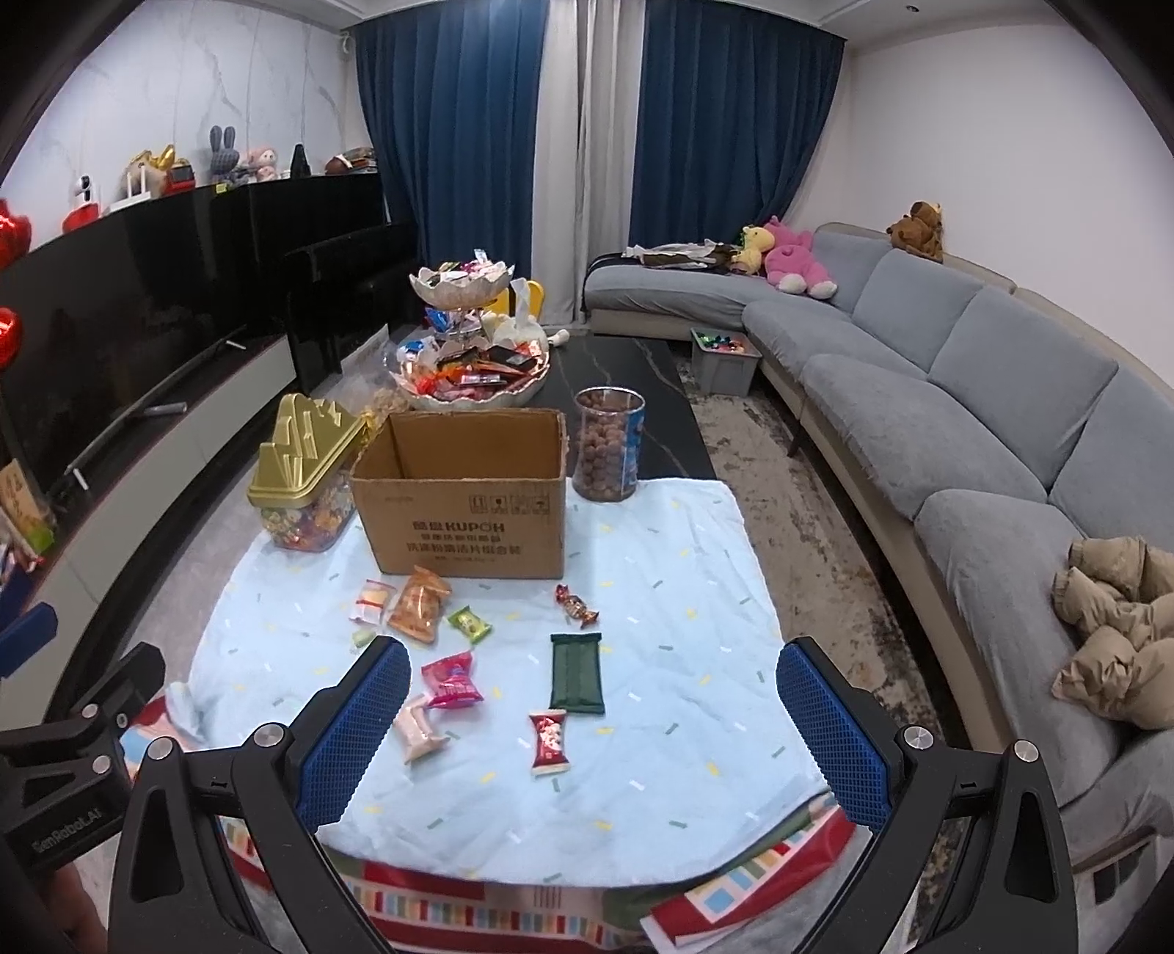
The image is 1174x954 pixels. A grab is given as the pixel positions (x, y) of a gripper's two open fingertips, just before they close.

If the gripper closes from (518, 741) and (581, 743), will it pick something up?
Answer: Yes

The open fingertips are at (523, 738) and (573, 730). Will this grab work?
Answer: Yes

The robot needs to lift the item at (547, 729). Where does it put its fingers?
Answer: [[525, 740], [574, 736]]

